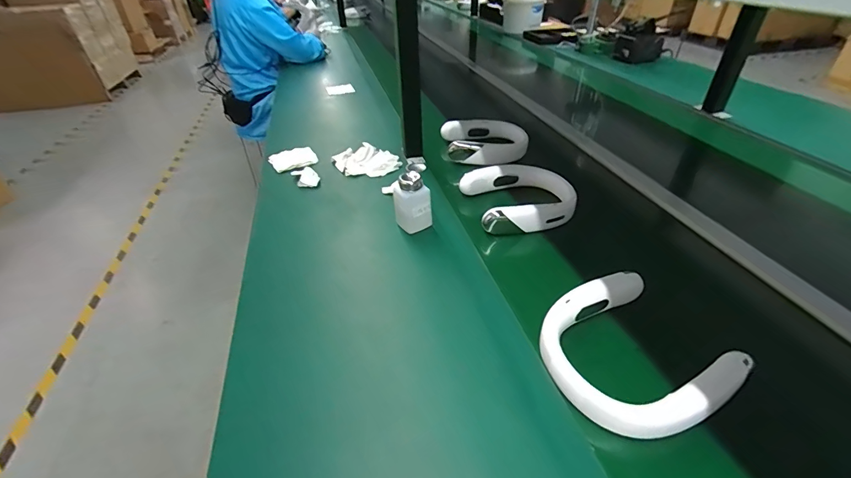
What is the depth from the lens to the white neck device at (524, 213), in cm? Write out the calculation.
Edges: (462, 193), (573, 186)
True span across the line of sight ≈ 22.1 cm
Span in pixels = sqrt((573 - 462)^2 + (193 - 186)^2) = 111 px
Focal length ≈ 390 px
Depth = focal length * true span / span in pixels = 390 * 22.1 / 111 = 77.6 cm
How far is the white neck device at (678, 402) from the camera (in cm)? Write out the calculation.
Edges: (553, 304), (709, 417)
True span across the line of sight ≈ 23.5 cm
Span in pixels = sqrt((709 - 553)^2 + (417 - 304)^2) = 193 px
Depth = focal length * true span / span in pixels = 390 * 23.5 / 193 = 47.5 cm
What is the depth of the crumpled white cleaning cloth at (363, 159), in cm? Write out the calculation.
Edges: (331, 159), (402, 163)
True span across the line of sight ≈ 17.1 cm
Span in pixels = sqrt((402 - 331)^2 + (163 - 159)^2) = 71 px
Depth = focal length * true span / span in pixels = 390 * 17.1 / 71 = 93.9 cm
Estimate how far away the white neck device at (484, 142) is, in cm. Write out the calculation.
Edges: (440, 135), (528, 136)
True span across the line of sight ≈ 22.5 cm
Span in pixels = sqrt((528 - 440)^2 + (136 - 135)^2) = 88 px
Depth = focal length * true span / span in pixels = 390 * 22.5 / 88 = 99.7 cm
